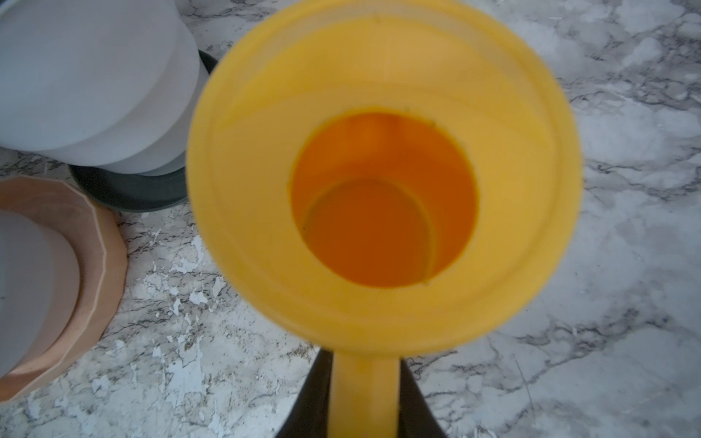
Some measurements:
How far is the point at (125, 229) beyond the point at (64, 69) as seen from the camera in cm? Roughly is fine.
About 9 centimetres.
Which of these is closer to the viewer: the point at (391, 408) or the point at (464, 351)?
The point at (391, 408).
Which one is more distant from the lens: the point at (184, 43) or the point at (597, 220)?
The point at (597, 220).
Distance from the point at (64, 69) to the point at (125, 229) in cm? Roughly is fine.
About 12 centimetres.
